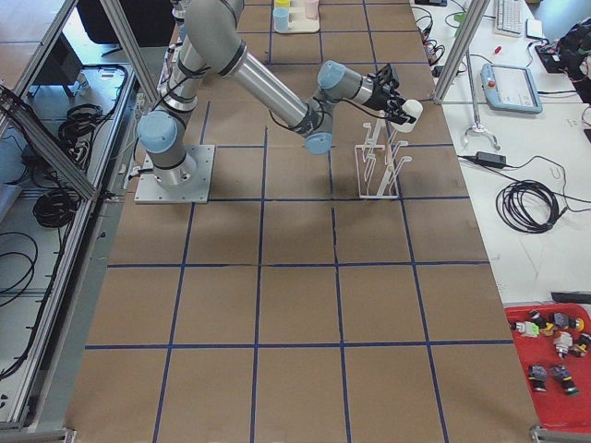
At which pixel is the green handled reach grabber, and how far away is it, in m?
(476, 126), 1.417 m
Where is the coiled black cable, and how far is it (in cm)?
(512, 212), 122.7 cm
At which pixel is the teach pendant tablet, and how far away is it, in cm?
(505, 88), 151.8 cm
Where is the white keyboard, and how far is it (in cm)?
(510, 19), 176.3 cm
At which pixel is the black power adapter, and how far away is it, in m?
(496, 160), 1.332 m
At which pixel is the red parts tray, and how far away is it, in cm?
(553, 340), 100.0 cm
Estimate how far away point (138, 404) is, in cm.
87.6
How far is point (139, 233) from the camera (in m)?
1.119
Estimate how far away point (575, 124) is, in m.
1.440
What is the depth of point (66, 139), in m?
2.119
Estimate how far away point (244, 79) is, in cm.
81.5
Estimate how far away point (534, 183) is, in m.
1.280
